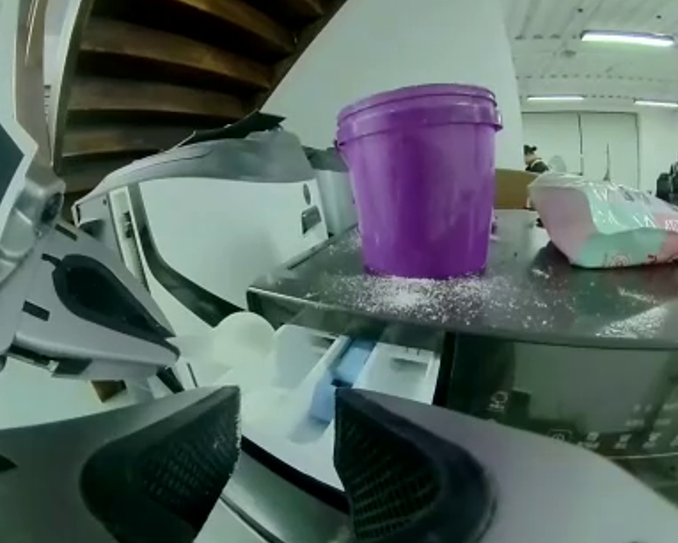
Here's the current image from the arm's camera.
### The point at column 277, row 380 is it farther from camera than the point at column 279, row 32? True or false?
False

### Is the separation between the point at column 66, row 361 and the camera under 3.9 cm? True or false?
False

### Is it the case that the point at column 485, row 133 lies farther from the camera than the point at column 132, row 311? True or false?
True

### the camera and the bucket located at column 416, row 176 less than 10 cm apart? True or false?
False

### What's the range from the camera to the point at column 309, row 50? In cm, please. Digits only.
137.4

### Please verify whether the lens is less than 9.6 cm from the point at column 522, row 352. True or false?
False

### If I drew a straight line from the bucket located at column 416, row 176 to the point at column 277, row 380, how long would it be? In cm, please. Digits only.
22.3

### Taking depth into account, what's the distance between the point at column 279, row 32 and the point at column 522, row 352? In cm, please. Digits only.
182.1

